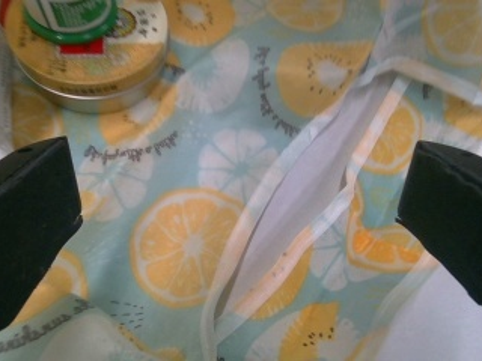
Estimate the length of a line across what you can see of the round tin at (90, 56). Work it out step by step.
True size ≈ 6.2 cm
Endpoints: (15, 56), (164, 56)
Size in the image = 164 - 15 = 149 px
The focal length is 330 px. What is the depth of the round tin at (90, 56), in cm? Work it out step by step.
Depth = focal length · true size / size in the image = 330 · 6.2 / 149 = 13.7 cm
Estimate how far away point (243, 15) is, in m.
0.187
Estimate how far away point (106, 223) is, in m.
0.134
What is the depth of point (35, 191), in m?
0.070
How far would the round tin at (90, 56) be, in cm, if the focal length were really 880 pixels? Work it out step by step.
Depth = focal length · true size / size in the image = 880 · 6.2 / 149 = 36.6 cm
